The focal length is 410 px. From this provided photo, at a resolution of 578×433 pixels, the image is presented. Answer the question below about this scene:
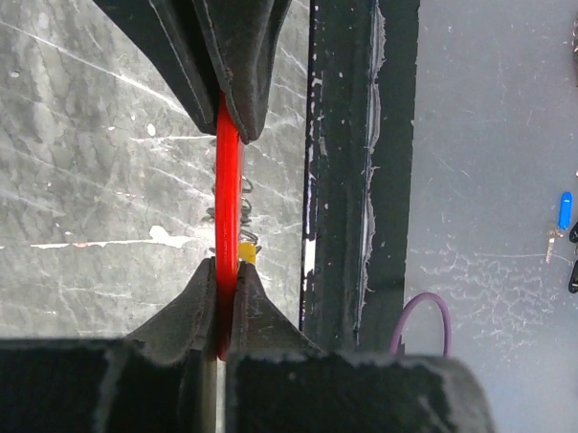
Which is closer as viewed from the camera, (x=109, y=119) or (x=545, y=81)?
(x=109, y=119)

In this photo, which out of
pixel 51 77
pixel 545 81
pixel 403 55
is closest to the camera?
pixel 51 77

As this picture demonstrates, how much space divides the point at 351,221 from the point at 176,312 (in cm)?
31.7

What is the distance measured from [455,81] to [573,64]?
0.664ft

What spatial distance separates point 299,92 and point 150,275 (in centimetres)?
19.8

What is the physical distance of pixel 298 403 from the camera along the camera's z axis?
0.031m

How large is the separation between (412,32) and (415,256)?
22.0 centimetres

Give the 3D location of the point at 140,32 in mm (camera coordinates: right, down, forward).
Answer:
(-30, -38, 82)

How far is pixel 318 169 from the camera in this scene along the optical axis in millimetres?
376

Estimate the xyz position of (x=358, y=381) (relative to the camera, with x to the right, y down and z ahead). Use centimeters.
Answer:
(0.5, 1.3, 3.3)

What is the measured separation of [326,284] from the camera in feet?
1.290

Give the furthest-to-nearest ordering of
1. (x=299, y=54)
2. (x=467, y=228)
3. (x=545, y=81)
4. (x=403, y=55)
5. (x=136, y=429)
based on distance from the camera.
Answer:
(x=545, y=81)
(x=467, y=228)
(x=403, y=55)
(x=299, y=54)
(x=136, y=429)

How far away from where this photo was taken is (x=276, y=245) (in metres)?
0.365

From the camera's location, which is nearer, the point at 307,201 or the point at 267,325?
the point at 267,325

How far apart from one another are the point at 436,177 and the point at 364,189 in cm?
9.4

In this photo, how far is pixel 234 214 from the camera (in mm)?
117

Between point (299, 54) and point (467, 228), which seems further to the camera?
point (467, 228)

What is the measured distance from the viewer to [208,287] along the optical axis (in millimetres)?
112

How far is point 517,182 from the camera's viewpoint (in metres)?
0.507

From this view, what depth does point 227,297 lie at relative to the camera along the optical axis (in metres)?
0.105

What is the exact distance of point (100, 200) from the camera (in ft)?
0.952

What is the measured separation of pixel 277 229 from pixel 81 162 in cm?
16.7

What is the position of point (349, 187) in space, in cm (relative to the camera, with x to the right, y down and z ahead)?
(5.6, -2.7, 39.4)
